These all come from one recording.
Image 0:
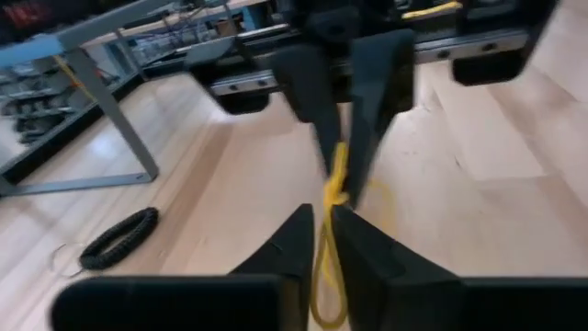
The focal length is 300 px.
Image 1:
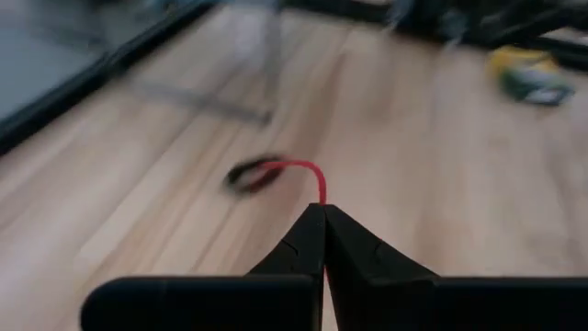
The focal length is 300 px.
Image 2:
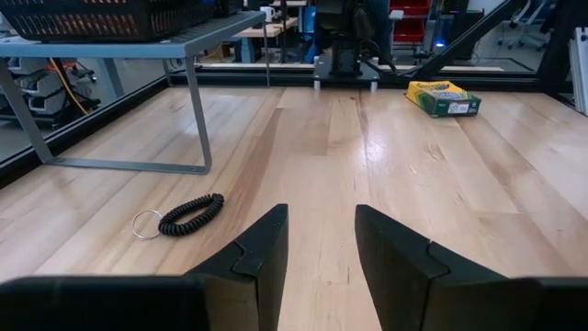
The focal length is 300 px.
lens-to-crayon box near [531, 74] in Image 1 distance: 39.2 cm
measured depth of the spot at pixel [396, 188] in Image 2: 30.2 cm
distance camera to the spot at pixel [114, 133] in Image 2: 43.2 cm
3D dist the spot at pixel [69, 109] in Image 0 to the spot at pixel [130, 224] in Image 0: 271.9 cm
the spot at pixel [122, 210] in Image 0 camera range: 26.1 cm
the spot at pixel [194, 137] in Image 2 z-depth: 41.1 cm
